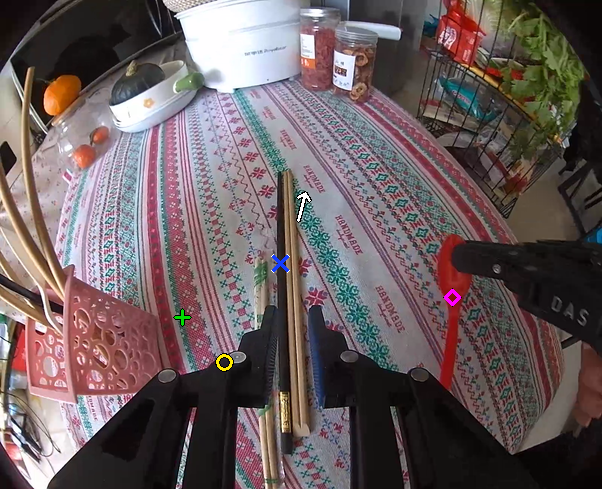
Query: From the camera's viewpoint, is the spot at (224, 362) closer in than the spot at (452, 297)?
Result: yep
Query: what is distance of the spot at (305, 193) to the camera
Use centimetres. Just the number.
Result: 21.5
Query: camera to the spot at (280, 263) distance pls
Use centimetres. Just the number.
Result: 18.3
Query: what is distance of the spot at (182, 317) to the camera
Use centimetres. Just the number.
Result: 17.1
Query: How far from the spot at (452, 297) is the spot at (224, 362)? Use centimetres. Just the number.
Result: 12.7
